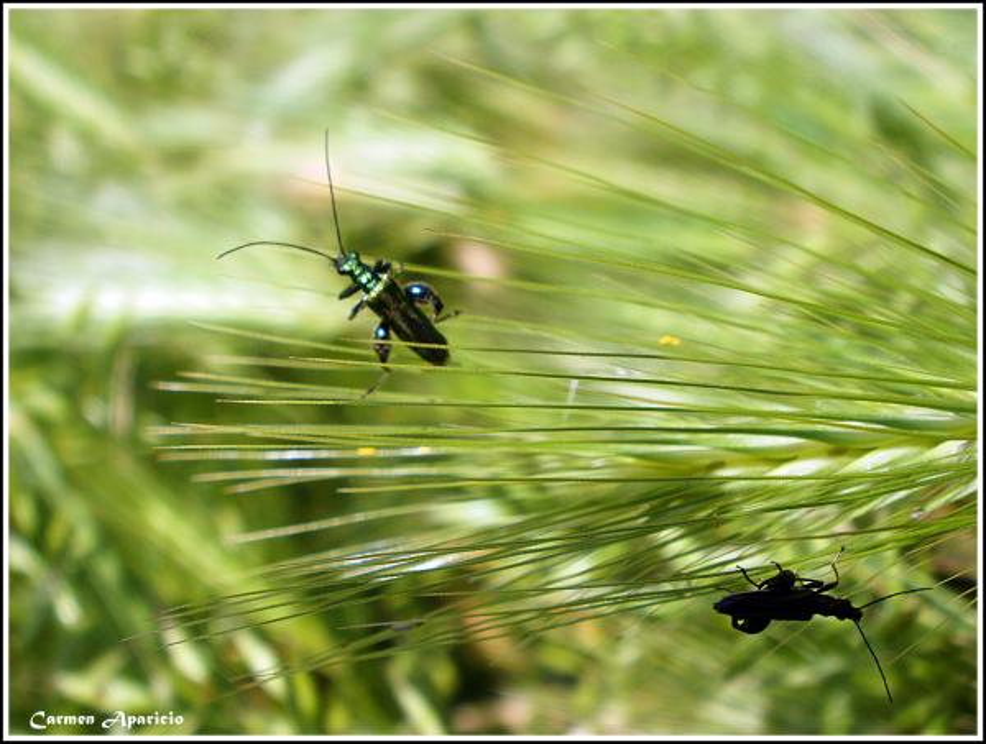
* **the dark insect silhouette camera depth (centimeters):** 10.0
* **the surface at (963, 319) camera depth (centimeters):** 9.3
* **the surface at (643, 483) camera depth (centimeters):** 9.7
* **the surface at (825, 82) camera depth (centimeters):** 14.6
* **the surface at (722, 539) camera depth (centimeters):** 9.5
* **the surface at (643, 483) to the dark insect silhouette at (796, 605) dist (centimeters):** 1.3
